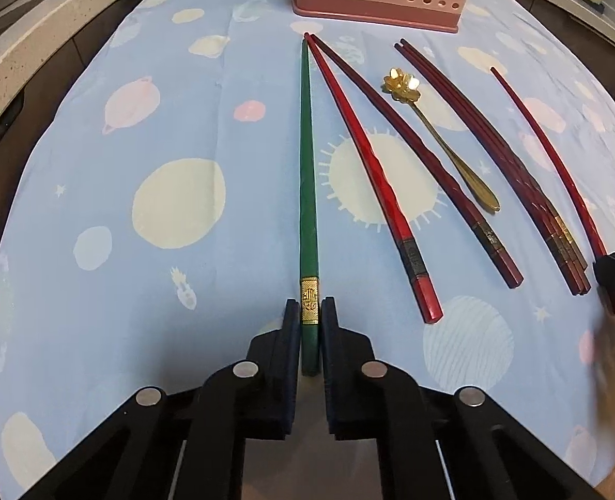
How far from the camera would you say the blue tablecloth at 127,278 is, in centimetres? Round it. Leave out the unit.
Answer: 13
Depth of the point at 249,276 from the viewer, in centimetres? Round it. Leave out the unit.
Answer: 13
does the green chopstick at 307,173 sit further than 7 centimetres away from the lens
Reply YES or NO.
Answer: YES
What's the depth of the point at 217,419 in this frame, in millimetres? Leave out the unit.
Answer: 63
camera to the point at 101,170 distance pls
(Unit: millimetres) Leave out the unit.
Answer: 155
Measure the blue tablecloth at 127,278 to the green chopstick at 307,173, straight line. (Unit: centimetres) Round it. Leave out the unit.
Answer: 10
